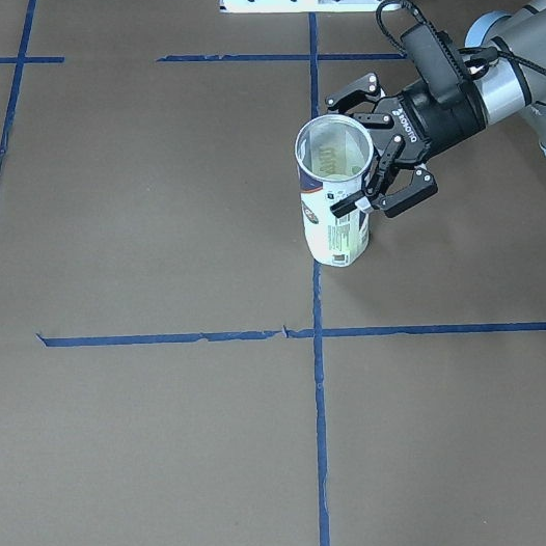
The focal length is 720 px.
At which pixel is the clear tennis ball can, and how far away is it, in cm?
(334, 153), 76.2 cm
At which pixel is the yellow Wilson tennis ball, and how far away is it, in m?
(329, 158), 0.765 m
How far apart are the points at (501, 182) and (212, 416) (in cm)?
46.0
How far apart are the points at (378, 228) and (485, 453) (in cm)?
29.3
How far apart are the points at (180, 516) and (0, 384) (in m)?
0.25
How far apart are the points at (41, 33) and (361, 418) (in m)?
0.69
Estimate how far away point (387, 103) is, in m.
0.72
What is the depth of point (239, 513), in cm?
75.1
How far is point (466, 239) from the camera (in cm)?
88.9
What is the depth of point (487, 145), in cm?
95.5
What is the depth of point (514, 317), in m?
0.85
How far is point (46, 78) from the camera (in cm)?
96.2
